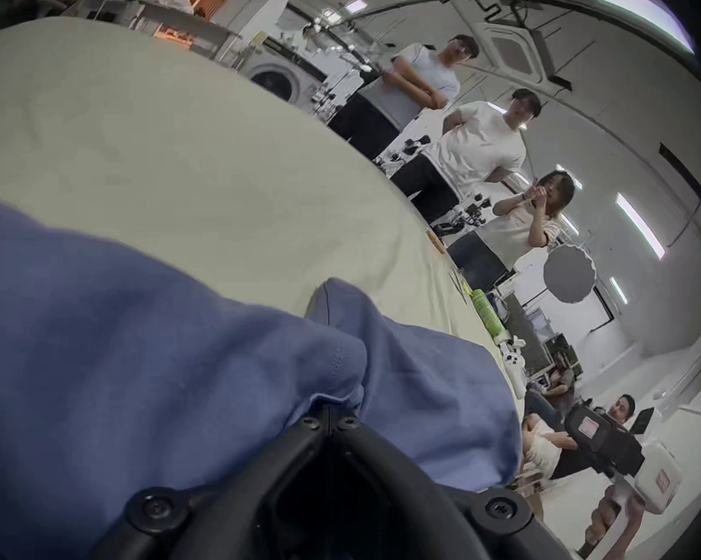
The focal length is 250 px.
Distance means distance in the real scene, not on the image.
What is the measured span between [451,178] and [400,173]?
1.053 feet

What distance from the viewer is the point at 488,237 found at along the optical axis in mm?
1246

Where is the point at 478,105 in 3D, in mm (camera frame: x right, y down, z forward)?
(830, -1114, 1207)

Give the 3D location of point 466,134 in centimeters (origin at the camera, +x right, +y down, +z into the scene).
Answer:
(73.0, -91.4, 129.0)

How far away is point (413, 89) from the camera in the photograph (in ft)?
3.85

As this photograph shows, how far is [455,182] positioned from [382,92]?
70.9cm

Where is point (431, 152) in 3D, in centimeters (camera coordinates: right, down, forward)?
(51.3, -80.0, 138.7)

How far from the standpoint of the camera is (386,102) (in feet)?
4.16

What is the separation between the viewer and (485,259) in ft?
4.00

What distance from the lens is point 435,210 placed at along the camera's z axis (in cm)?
156.6

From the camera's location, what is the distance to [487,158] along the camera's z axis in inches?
51.50

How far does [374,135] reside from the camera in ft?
4.64

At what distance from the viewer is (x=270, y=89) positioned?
5.010 feet

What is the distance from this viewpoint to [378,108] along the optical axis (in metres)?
1.29

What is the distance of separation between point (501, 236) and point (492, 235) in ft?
0.17
